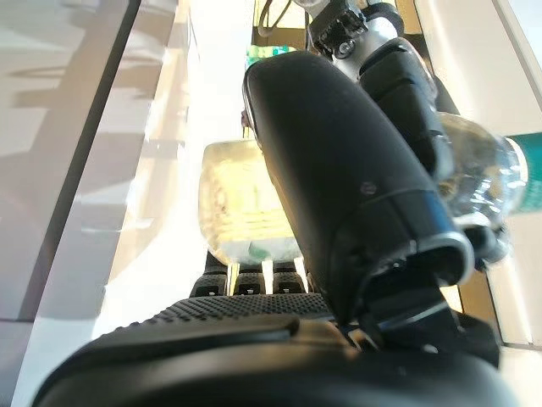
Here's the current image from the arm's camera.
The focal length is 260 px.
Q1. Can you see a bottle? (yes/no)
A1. yes

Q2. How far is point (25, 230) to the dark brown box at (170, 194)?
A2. I can't answer that: there isn't a dark brown box in the photo.

